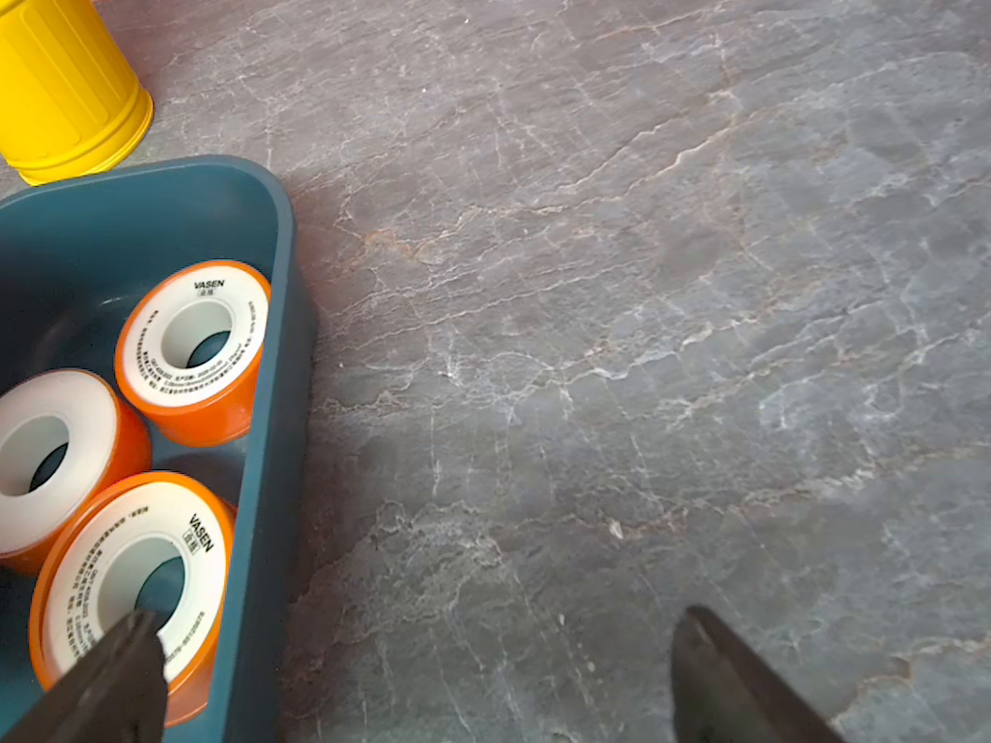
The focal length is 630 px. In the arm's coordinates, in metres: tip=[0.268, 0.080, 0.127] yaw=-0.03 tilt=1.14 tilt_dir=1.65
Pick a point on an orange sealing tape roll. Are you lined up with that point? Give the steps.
Orange sealing tape roll: pixel (4, 514)
Spot straight below the gripper: (501, 735)
Error right in the image ≈ -0.170 m
Error up in the image ≈ 0.062 m
Image right, in the arm's axes = (cos(yaw), sin(yaw)) = (cos(-0.03), sin(-0.03)) = (1.000, -0.030)
Image up, in the arm's axes = (-sin(yaw), cos(yaw)) = (0.030, 1.000)
Move = error right × image right + error up × image up = -0.170 × (1.000, -0.030) + 0.062 × (0.030, 1.000) = (-0.168, 0.067) m
Goal = tip + move = (0.268, 0.080) + (-0.168, 0.067) = (0.100, 0.147) m
Distance to move = √((-0.168)² + 0.067²) = 0.181 m
Lined up (within 0.02 m)? 0.181 ≥ 0.02, so no
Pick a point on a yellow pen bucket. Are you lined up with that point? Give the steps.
Yellow pen bucket: pixel (4, 42)
Spot straight below the gripper: (501, 735)
Error right in the image ≈ -0.214 m
Error up in the image ≈ 0.266 m
Image right, in the arm's axes = (cos(yaw), sin(yaw)) = (cos(-0.03), sin(-0.03)) = (1.000, -0.030)
Image up, in the arm's axes = (-sin(yaw), cos(yaw)) = (0.030, 1.000)
Move = error right × image right + error up × image up = -0.214 × (1.000, -0.030) + 0.266 × (0.030, 1.000) = (-0.206, 0.272) m
Goal = tip + move = (0.268, 0.080) + (-0.206, 0.272) = (0.062, 0.352) m
Distance to move = √((-0.206)² + 0.272²) = 0.341 m
Lined up (within 0.02 m)? 0.341 ≥ 0.02, so no
